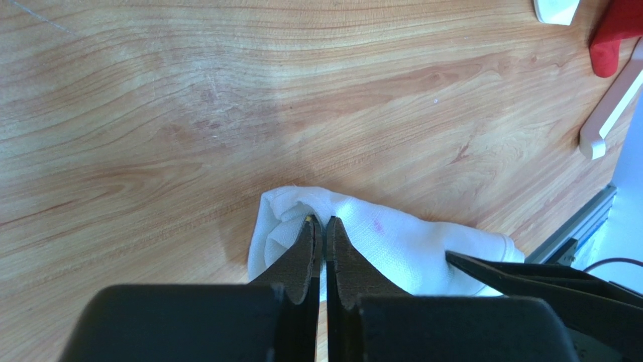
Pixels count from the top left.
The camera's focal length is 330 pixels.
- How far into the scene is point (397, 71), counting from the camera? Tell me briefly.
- 18.2 centimetres, roughly.
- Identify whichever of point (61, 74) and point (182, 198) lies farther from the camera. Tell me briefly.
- point (182, 198)
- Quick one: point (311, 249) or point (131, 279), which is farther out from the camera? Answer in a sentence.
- The more distant is point (131, 279).
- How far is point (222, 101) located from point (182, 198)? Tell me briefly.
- Best guess: 4.3 centimetres.
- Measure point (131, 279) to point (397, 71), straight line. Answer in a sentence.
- I get 16.4 centimetres.
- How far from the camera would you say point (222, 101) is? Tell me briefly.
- Somewhere near 12.9 centimetres.
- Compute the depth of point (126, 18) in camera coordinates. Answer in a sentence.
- I'd say 10.3 centimetres.
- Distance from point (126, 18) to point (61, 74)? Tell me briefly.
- Approximately 2.6 centimetres.
